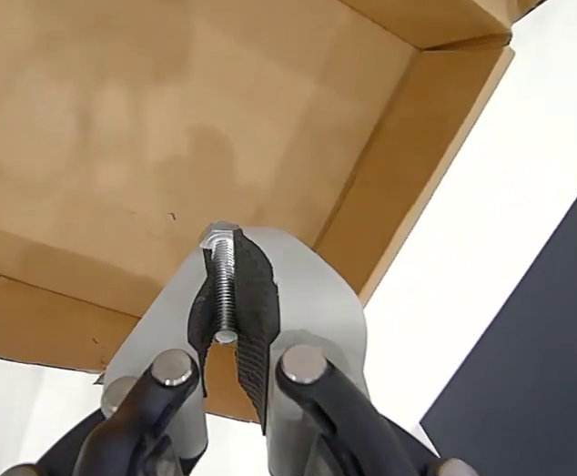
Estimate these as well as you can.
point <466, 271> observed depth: 30 cm
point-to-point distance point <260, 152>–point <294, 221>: 4 cm
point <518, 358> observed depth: 92 cm
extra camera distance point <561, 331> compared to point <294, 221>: 61 cm
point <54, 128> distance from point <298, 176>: 13 cm
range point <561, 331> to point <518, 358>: 11 cm
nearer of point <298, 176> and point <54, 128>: Point <54, 128>
